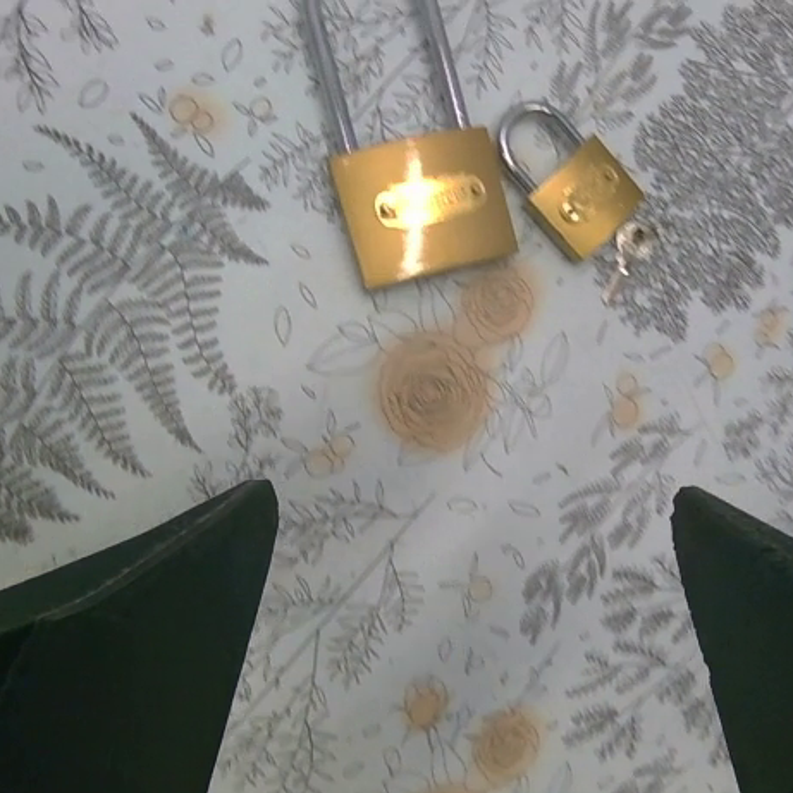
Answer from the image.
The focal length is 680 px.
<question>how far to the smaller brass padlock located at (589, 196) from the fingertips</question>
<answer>0.144 m</answer>
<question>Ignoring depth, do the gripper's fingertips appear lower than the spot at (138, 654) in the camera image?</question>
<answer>no</answer>
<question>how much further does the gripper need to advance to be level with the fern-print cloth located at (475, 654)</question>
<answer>0.014 m</answer>
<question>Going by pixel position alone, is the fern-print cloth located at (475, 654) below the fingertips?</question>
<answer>yes</answer>
